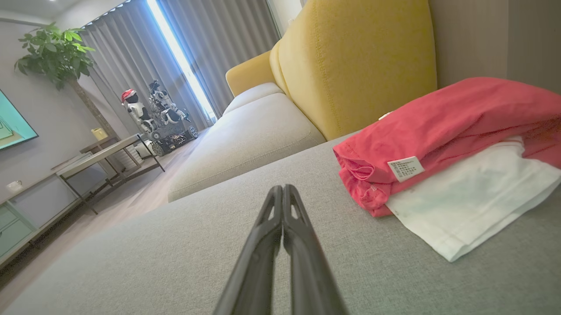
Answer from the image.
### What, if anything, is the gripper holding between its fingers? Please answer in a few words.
Nothing at all

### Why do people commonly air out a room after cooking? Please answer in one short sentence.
They do so to remove lingering smells, smoke and moisture.

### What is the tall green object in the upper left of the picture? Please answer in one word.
Plant

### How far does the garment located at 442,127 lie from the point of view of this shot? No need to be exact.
Approx. 0.21 meters.

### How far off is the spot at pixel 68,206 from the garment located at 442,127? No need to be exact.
Approx. 2.92 meters.

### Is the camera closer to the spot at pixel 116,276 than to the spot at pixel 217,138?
Yep.

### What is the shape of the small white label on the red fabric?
The label is roughly rectangular.

